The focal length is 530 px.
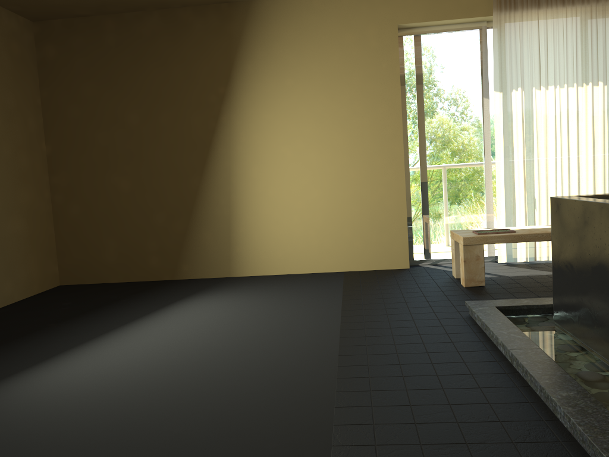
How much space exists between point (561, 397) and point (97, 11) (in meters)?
5.03

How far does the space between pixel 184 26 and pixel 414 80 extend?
2.30 m

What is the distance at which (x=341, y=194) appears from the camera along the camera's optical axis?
202 inches

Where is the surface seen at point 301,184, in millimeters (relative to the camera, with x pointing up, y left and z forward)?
(354, 26, 5148)

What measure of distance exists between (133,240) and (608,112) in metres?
4.69

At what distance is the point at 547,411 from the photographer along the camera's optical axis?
2002 mm

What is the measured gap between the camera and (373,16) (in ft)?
16.2

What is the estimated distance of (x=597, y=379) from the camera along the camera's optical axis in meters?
2.23

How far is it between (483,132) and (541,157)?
1.88ft

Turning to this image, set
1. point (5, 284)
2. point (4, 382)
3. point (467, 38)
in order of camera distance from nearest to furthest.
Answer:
point (4, 382) → point (5, 284) → point (467, 38)

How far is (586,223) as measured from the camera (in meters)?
2.47

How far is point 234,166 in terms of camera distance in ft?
17.0

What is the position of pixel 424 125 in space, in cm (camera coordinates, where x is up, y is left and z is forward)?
(93, -118, 517)

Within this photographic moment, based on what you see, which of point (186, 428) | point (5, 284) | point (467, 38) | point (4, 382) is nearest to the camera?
point (186, 428)

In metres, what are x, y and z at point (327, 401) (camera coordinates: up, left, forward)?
(-0.76, -0.10, 2.22)

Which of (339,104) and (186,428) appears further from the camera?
(339,104)

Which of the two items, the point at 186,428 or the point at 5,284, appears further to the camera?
the point at 5,284

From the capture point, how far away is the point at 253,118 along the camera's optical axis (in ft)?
16.8

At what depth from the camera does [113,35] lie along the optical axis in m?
5.18

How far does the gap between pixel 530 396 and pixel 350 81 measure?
356 cm

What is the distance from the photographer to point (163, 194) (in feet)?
17.3

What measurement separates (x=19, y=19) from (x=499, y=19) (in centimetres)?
451
